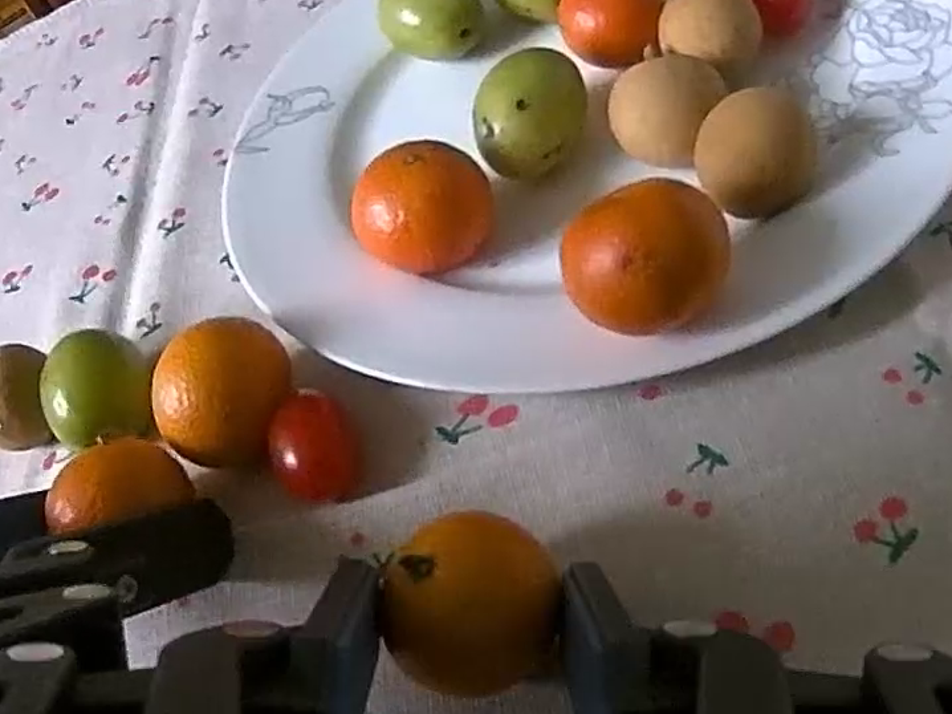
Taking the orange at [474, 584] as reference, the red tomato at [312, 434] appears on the left side in the photo.
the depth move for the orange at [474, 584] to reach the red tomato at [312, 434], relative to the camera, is farther
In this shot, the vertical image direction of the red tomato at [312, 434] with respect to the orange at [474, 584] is up.
